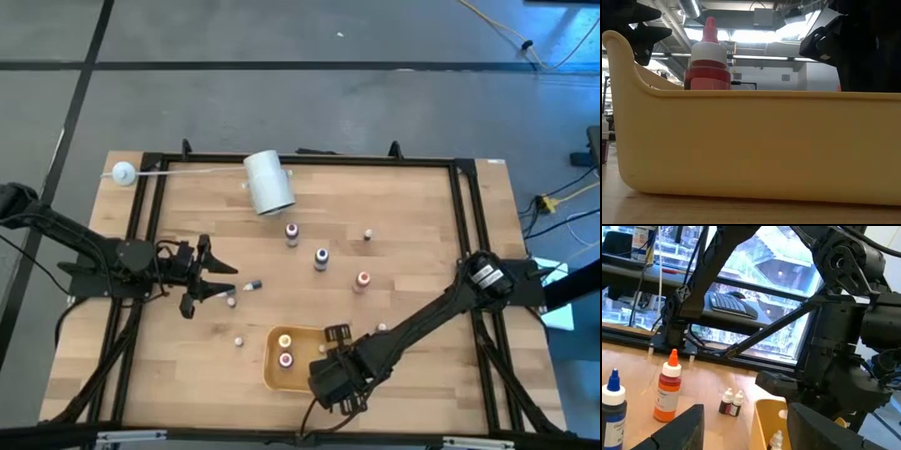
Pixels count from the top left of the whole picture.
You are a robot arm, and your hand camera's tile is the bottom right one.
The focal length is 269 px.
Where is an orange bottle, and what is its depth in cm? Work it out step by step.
Position in the image: (668, 390)
Edge pixels: (657, 384), (679, 387)
Span in the image = √((679 − 657)² + (387 − 384)²) = 22 px
Actual span ≈ 3.5 cm
Depth = focal length × actual span ÷ span in the image = 269 × 3.5 ÷ 22 = 42.8 cm
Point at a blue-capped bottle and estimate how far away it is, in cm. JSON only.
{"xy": [611, 419], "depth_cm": 31.2}
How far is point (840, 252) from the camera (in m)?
0.333
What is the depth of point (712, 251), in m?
0.557
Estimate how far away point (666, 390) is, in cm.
41.6
